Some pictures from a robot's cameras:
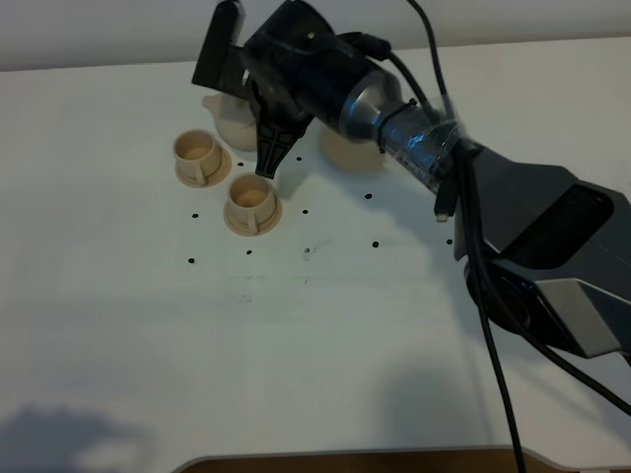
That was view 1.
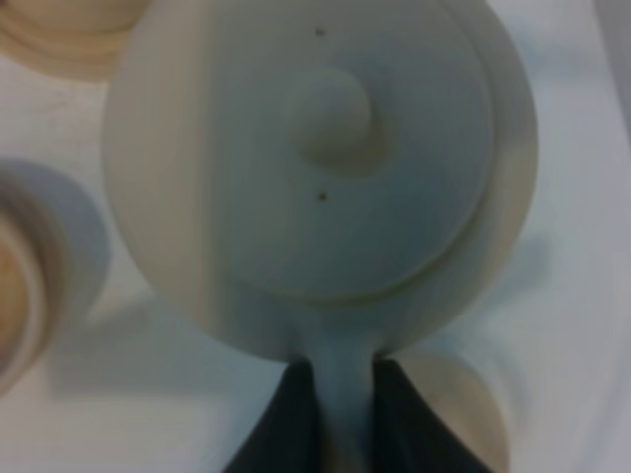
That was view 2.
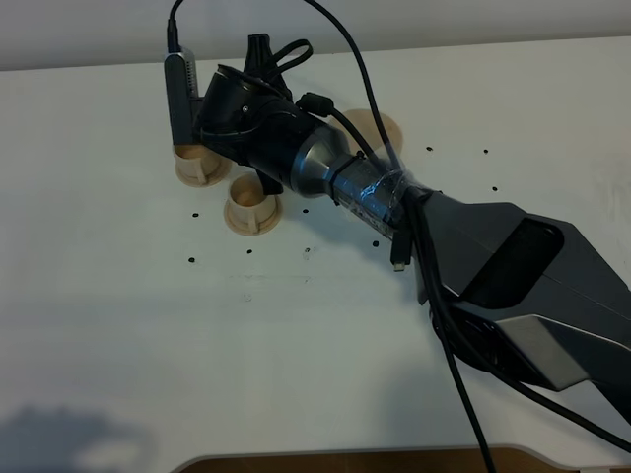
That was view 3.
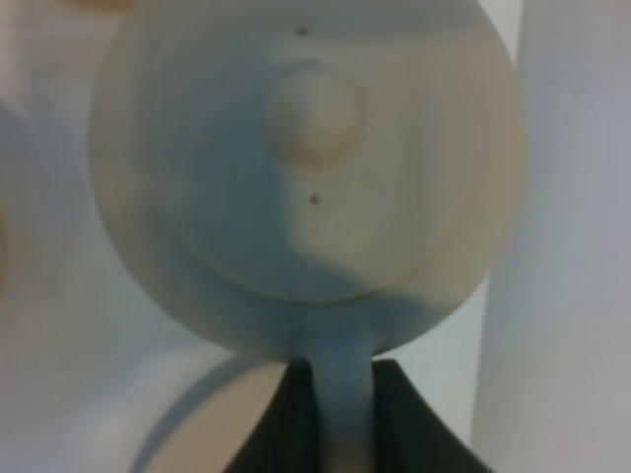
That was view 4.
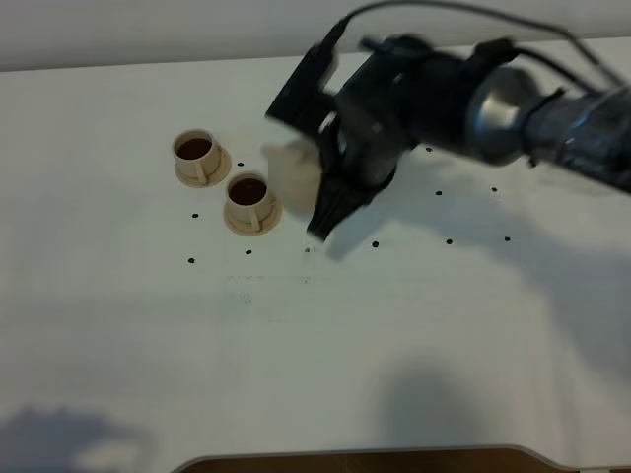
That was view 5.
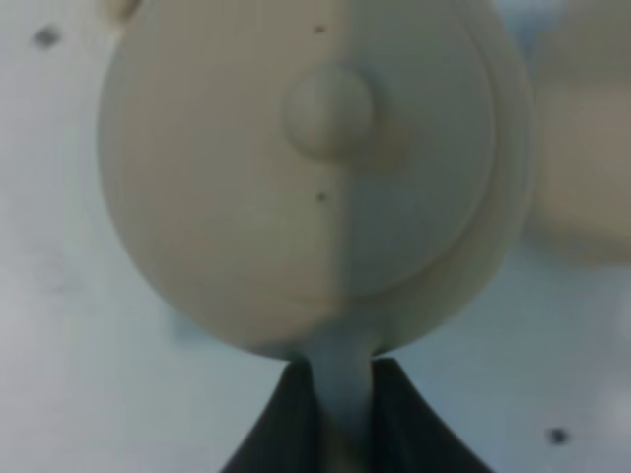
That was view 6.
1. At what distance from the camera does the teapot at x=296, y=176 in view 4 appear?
16.3 cm
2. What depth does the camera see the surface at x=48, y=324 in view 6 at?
21.2 cm
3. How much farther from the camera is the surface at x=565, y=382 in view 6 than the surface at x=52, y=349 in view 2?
7.0 cm
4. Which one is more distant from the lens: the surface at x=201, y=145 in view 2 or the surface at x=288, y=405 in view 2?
The surface at x=201, y=145 in view 2
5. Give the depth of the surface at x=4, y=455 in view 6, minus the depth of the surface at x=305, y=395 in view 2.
11.1 cm
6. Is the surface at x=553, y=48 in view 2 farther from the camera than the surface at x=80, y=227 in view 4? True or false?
True
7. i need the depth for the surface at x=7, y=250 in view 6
20.8 cm
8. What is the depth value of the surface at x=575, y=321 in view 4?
35.8 cm
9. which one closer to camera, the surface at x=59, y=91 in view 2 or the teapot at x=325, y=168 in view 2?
The teapot at x=325, y=168 in view 2
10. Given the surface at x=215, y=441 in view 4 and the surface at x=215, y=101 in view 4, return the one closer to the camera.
The surface at x=215, y=101 in view 4
